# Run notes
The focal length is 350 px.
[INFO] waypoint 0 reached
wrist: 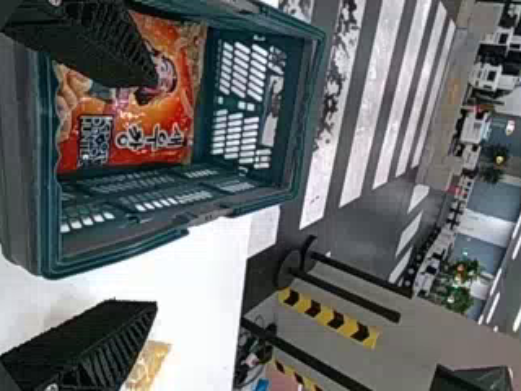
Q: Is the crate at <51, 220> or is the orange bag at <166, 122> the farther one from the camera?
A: the orange bag
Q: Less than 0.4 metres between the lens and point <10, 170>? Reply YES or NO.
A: YES
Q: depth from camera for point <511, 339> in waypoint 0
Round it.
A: approx. 2.5 metres
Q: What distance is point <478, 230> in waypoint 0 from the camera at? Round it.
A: approx. 13.0 metres
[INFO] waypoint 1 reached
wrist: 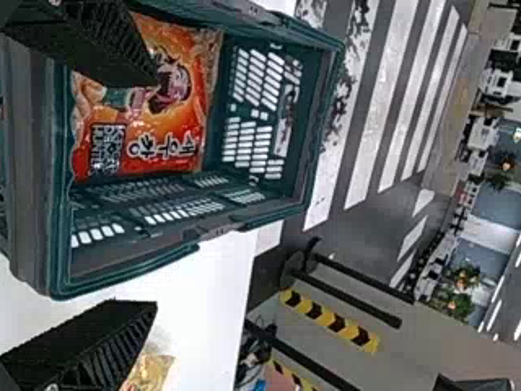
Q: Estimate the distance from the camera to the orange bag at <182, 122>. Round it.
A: approx. 0.4 metres
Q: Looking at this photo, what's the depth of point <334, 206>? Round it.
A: approx. 3.0 metres
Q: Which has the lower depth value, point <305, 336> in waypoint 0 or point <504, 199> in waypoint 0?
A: point <305, 336> in waypoint 0
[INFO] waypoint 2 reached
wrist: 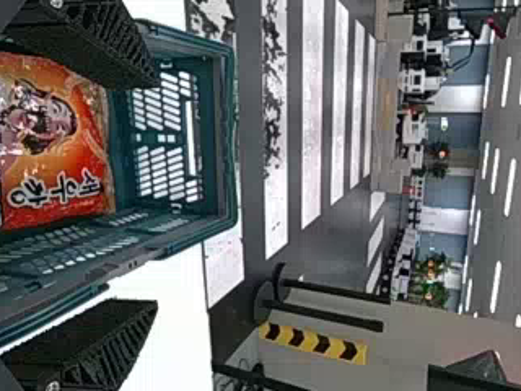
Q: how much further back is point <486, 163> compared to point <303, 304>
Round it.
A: approx. 7.5 metres
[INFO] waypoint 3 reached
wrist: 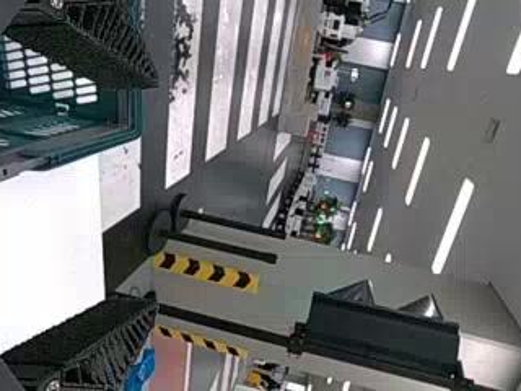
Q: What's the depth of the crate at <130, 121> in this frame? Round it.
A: approx. 0.4 metres
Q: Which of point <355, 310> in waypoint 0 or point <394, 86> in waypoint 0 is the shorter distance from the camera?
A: point <355, 310> in waypoint 0
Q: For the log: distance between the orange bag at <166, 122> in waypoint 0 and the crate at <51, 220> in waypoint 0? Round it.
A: approx. 0.2 metres
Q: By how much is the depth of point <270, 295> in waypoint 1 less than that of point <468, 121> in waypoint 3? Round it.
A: 1.6 metres
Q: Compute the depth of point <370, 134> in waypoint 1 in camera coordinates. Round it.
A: approx. 3.2 metres
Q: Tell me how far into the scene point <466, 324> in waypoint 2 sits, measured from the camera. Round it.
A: approx. 2.5 metres
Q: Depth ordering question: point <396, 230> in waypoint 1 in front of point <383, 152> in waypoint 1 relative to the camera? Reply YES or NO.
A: NO
